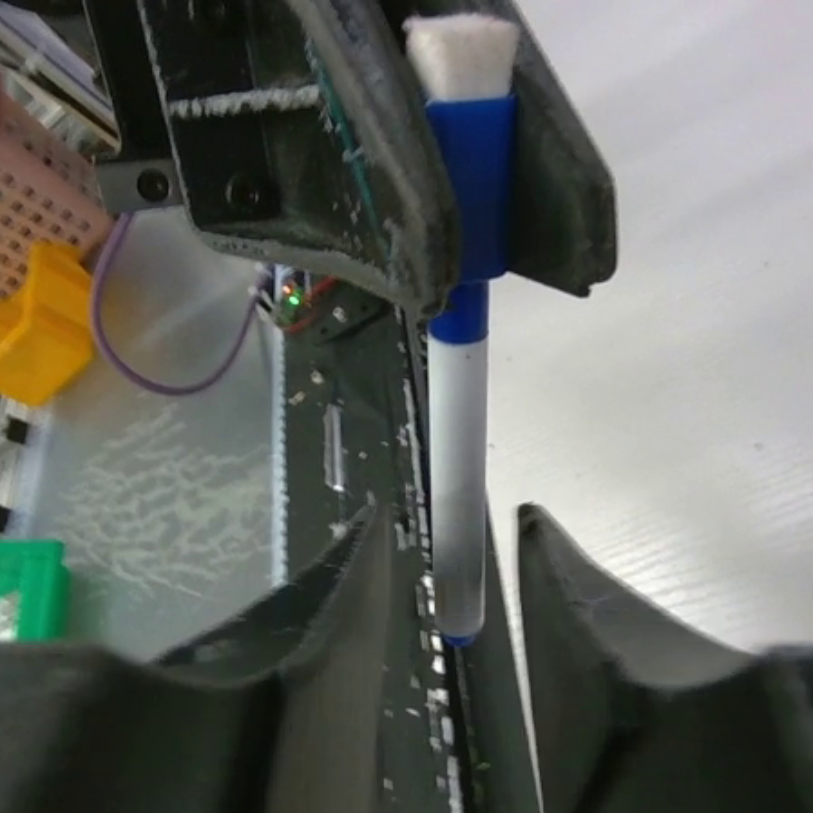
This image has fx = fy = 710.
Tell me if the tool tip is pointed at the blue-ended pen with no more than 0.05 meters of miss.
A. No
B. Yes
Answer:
A
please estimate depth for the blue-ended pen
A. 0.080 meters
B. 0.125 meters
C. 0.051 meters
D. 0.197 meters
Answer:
A
